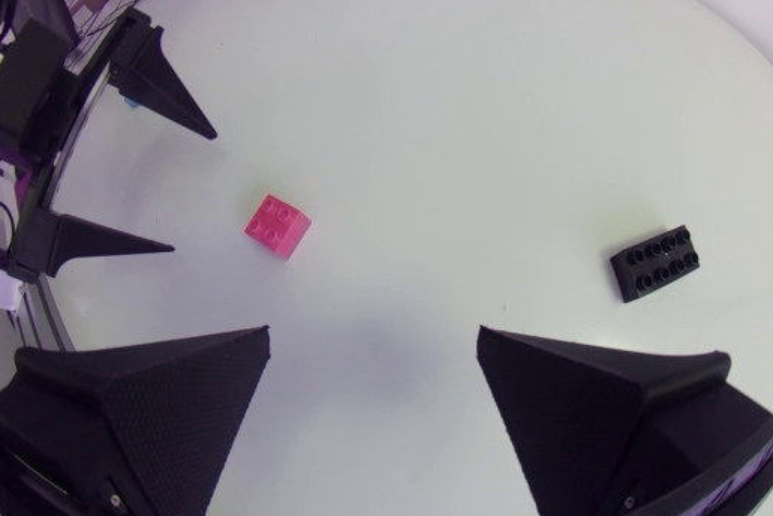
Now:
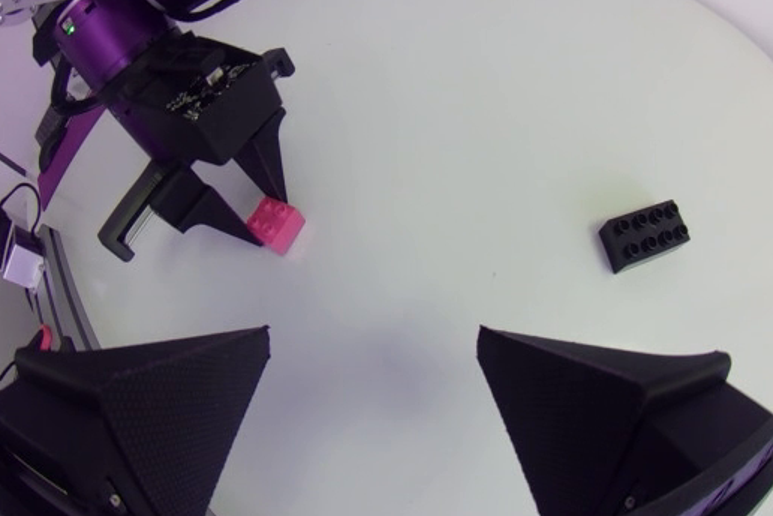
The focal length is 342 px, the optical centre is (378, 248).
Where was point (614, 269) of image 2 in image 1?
[625, 298]
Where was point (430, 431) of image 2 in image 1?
[438, 463]
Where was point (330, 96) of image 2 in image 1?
[323, 99]
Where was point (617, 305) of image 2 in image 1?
[625, 334]
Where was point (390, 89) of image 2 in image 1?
[389, 92]
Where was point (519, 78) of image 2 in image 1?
[528, 85]
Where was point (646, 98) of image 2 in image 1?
[657, 111]
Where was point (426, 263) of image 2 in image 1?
[433, 292]
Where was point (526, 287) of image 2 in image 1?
[536, 317]
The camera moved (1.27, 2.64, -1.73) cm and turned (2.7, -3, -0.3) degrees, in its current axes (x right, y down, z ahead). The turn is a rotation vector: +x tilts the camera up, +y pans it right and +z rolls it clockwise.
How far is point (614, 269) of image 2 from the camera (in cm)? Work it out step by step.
Same point in image 1: (625, 298)
Lens distortion: too large to triangulate
Estimated depth ≈ 17.6 cm
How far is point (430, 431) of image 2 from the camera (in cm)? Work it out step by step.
Same point in image 1: (438, 463)
Lens distortion: too large to triangulate
Estimated depth ≈ 17.8 cm
